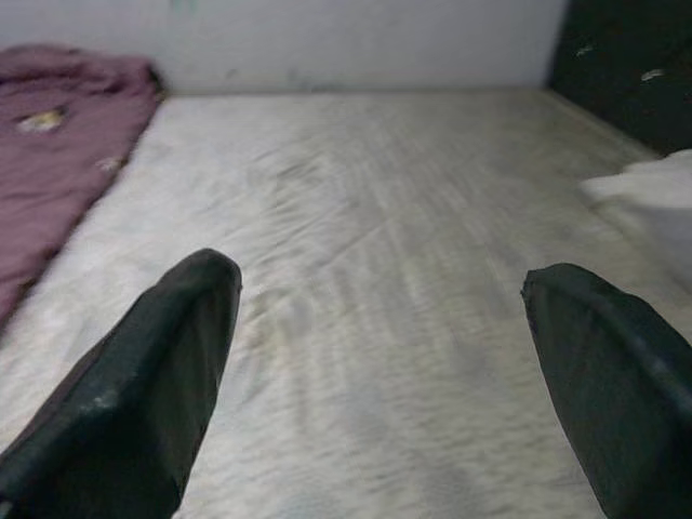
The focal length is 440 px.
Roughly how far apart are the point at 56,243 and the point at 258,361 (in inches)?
17.30

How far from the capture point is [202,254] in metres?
0.090

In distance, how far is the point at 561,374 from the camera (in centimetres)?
8.9

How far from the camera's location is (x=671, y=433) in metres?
0.061

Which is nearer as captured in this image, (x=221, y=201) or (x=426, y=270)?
(x=426, y=270)

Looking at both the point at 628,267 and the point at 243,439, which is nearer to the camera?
the point at 243,439

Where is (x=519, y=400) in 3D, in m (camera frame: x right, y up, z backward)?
(0.207, -0.172, -0.527)

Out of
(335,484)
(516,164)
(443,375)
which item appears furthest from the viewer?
(516,164)

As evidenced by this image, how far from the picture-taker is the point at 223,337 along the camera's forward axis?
0.092 metres

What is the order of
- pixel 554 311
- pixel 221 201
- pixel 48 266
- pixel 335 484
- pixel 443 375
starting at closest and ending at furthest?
pixel 554 311
pixel 335 484
pixel 443 375
pixel 48 266
pixel 221 201

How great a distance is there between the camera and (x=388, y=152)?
1.055m

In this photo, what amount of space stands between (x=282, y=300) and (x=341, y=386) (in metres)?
0.174

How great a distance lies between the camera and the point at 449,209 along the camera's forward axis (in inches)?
33.93

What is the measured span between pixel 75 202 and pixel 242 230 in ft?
1.066

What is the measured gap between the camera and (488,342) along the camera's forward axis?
0.599m

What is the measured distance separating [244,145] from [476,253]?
0.625 metres

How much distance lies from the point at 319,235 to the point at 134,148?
0.571 metres

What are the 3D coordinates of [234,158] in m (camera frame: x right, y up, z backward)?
(-0.258, 0.226, -1.020)

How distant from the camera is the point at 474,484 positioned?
17.63 inches

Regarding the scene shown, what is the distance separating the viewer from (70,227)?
78.3 centimetres

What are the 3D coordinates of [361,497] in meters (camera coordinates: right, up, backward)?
(0.016, -0.239, -0.437)

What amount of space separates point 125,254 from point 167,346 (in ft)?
2.488
